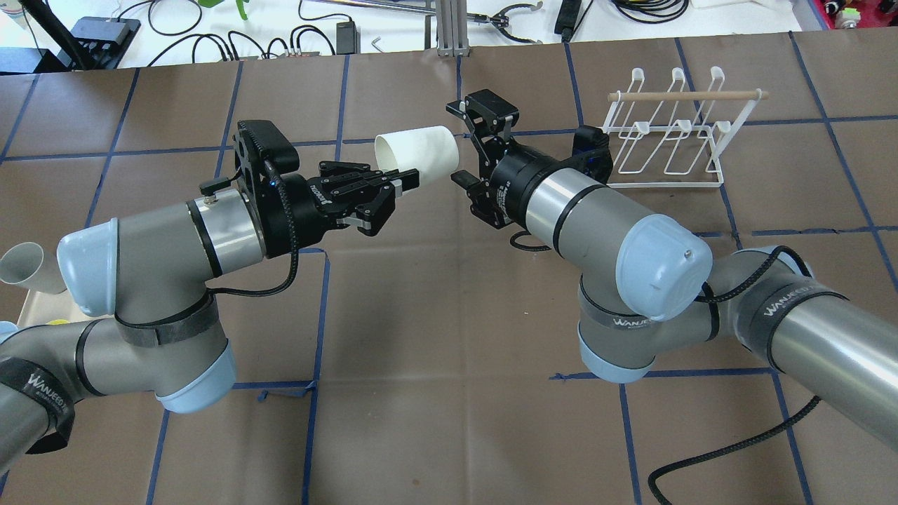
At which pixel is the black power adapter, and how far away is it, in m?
(346, 34), 1.216 m
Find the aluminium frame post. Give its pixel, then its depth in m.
(452, 38), 1.027 m
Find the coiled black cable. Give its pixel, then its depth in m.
(645, 11), 1.208 m
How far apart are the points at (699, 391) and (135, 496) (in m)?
0.88
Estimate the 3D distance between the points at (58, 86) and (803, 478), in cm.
161.2
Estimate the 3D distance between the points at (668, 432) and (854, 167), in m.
0.62
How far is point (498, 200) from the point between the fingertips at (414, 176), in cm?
11.6
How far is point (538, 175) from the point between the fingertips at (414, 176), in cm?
15.6
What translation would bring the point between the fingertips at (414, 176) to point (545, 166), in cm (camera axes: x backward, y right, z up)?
9.4, 13.2, -0.5
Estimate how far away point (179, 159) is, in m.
1.00
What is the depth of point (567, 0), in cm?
121.7
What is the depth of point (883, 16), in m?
1.14
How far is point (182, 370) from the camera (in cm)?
45.2
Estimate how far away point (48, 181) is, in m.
0.99
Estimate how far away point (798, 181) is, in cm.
90.2
